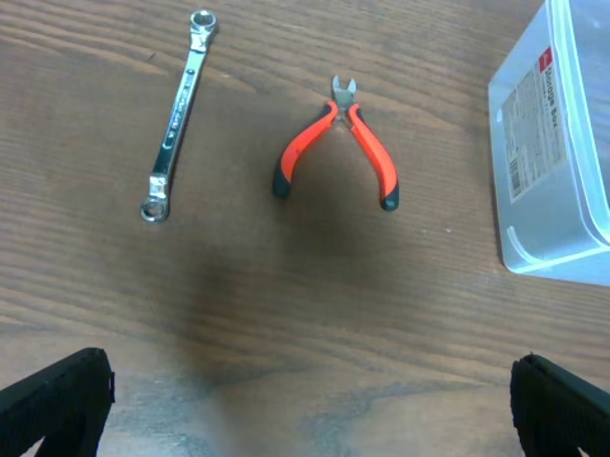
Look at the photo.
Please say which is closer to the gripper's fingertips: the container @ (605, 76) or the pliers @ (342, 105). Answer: pliers
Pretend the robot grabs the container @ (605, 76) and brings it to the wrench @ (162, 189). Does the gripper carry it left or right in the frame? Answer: left
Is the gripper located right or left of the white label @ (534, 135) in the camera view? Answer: left
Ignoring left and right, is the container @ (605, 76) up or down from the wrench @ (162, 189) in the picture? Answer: up
